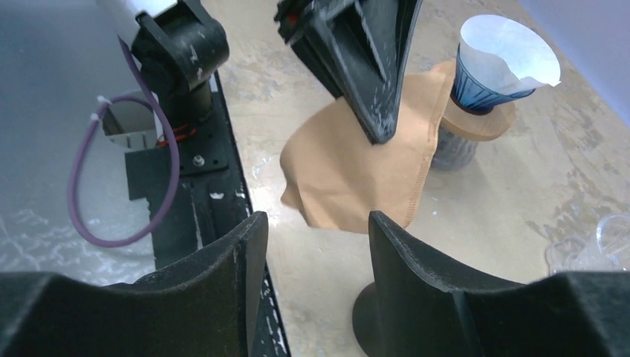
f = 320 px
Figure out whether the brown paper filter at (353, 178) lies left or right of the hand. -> right
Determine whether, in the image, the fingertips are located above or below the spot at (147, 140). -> below
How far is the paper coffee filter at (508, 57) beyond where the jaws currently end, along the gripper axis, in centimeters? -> 21.8 centimeters
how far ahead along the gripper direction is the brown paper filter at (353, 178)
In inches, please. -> 2.0 inches
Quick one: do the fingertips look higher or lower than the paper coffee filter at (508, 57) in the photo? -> lower
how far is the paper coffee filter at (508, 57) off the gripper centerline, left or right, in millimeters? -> 190 millimeters right
